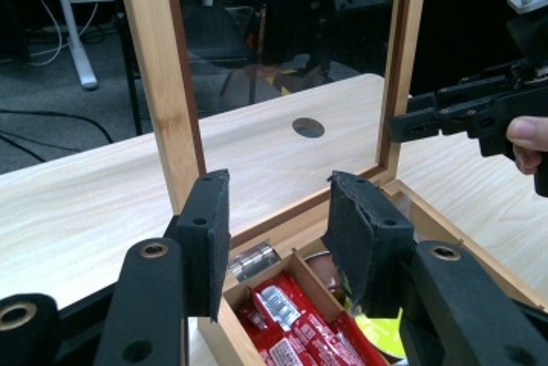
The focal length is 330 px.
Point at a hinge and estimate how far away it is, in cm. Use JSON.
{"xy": [260, 256], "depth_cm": 25.4}
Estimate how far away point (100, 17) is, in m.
1.935
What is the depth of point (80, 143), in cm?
131.1
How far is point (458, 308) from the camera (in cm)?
5.3
